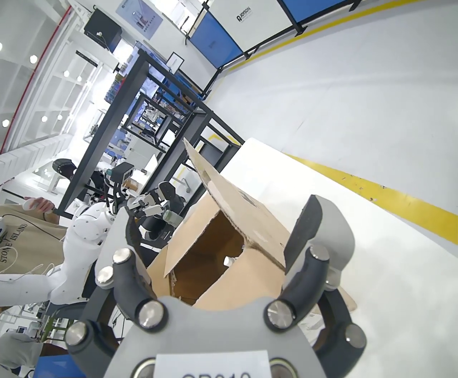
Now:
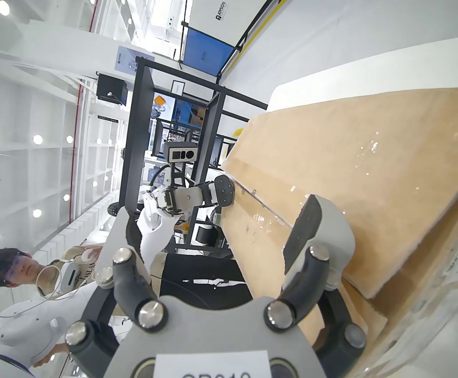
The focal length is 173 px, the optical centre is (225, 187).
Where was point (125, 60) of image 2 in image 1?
[130, 8]
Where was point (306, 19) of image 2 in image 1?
[310, 68]
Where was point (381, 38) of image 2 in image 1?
[352, 121]
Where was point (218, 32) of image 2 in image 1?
[234, 32]
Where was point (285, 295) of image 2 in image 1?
on the gripper
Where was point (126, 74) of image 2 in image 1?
[125, 22]
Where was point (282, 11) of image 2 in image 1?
[296, 46]
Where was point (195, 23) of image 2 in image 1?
[217, 10]
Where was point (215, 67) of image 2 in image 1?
[219, 60]
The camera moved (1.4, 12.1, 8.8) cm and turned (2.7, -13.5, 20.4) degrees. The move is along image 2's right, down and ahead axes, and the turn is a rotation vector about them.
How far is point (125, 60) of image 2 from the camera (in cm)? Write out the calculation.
Same point in image 1: (130, 8)
Lens distortion: too large to triangulate
Depth ≈ 338.9 cm
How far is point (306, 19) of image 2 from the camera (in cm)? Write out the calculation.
Same point in image 1: (310, 68)
Lens distortion: too large to triangulate
Depth ≈ 142.4 cm
